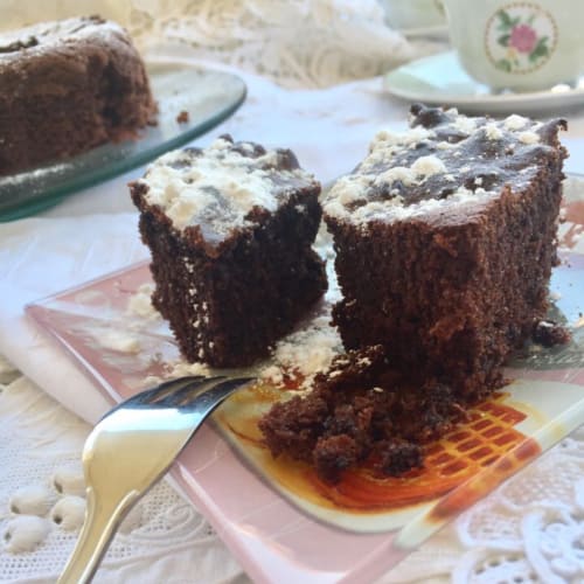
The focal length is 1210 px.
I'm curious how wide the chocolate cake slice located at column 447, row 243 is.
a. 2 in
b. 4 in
a
